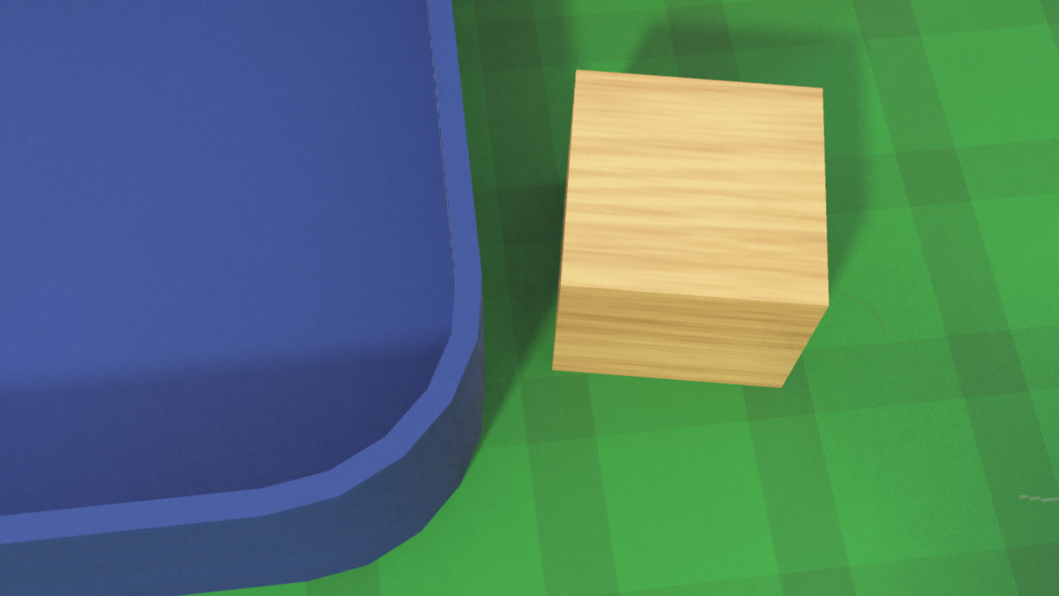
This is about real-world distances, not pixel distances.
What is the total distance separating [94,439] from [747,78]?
0.532 ft

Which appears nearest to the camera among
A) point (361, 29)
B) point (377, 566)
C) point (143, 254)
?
point (377, 566)

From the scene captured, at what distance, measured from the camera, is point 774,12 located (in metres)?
0.293

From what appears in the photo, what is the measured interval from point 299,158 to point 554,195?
5.6 cm

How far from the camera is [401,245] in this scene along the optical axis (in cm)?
26.2

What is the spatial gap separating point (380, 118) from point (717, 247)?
91 mm

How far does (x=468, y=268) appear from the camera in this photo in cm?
21.0

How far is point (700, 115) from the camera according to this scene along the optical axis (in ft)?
0.763

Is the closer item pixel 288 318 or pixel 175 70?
pixel 288 318

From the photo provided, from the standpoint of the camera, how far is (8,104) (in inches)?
10.80

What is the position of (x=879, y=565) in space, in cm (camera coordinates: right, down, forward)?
(6.7, 5.1, 23.8)

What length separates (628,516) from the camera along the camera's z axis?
0.241 meters

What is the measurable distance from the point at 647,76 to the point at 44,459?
13.8cm

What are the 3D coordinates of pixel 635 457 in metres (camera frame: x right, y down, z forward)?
(0.021, 0.032, 0.246)

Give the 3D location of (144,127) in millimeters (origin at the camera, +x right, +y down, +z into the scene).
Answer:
(-85, -38, 273)

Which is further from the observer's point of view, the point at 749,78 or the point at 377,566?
the point at 749,78

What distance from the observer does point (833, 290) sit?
0.263 m

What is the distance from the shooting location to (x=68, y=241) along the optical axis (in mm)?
260

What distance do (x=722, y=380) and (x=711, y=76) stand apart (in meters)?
0.076

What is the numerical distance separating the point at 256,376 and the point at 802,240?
11.0 cm

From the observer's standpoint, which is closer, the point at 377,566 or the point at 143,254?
the point at 377,566

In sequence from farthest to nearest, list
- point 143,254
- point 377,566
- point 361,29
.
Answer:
point 361,29 → point 143,254 → point 377,566

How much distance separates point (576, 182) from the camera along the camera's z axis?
22.6cm
